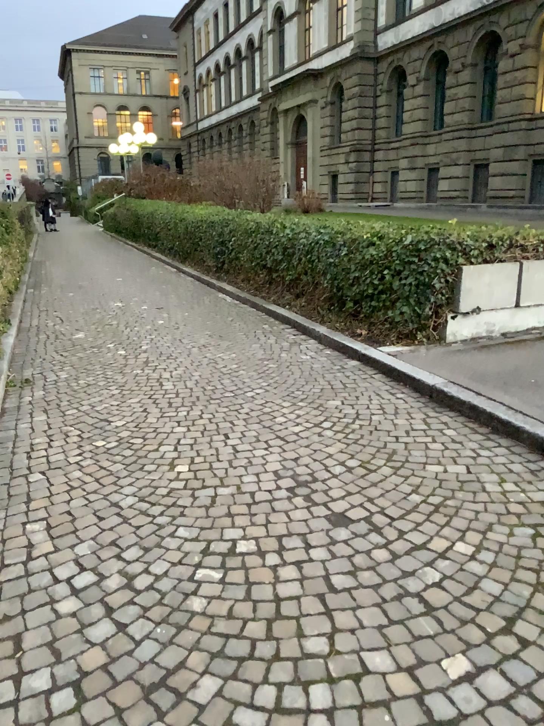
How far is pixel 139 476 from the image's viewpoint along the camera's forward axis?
325cm

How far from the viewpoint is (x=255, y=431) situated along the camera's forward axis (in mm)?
3846

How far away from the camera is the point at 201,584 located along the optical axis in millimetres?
2340

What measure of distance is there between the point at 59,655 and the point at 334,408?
259 cm

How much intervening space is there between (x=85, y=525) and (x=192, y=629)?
93cm

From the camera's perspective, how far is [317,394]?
4.53 metres

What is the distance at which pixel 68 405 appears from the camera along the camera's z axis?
14.4 ft

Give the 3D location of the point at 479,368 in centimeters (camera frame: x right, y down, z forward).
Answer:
(160, 11, 462)

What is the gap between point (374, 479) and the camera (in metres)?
3.18

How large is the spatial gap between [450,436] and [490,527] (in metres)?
1.06

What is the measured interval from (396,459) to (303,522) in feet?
2.85

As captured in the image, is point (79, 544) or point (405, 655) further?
point (79, 544)

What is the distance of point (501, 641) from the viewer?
201cm

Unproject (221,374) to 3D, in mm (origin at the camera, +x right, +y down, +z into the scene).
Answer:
(-415, 161, 4992)

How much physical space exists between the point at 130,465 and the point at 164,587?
1.17 meters

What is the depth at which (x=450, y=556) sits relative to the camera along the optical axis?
2.48 meters

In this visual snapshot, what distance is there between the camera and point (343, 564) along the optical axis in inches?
96.3

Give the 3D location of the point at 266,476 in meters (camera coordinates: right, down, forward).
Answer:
(-0.02, 0.65, 3.23)

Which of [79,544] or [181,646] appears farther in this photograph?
[79,544]

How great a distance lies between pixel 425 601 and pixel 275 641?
589mm
